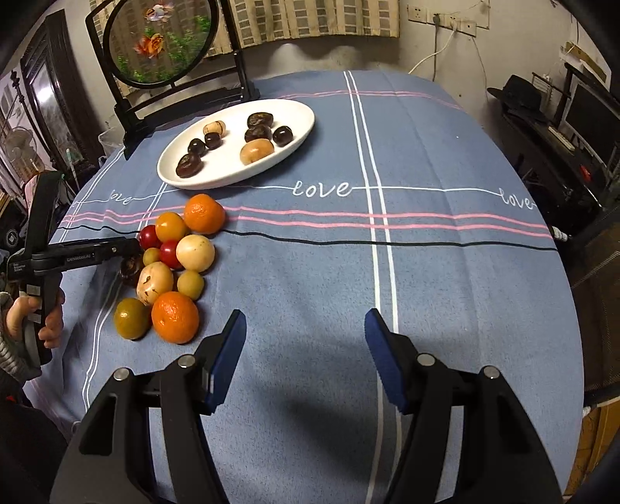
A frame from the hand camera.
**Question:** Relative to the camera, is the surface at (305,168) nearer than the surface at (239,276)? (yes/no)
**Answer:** no

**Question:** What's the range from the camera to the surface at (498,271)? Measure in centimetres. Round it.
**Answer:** Roughly 16cm.

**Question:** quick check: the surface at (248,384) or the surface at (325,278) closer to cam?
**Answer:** Looks like the surface at (248,384).

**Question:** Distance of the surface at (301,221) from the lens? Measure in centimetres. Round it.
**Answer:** Depth: 24cm.

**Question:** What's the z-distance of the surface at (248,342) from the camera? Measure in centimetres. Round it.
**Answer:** Roughly 17cm.

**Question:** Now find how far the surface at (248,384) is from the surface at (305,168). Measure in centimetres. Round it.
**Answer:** About 24cm apart.

